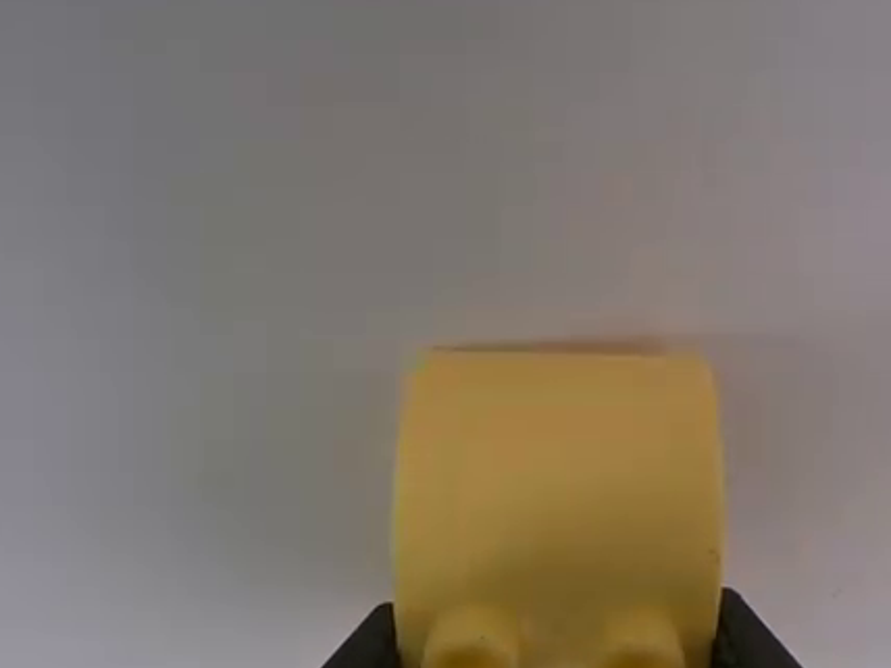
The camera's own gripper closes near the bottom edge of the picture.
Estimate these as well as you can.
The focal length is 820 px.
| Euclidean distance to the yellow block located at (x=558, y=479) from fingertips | 0.027 m |
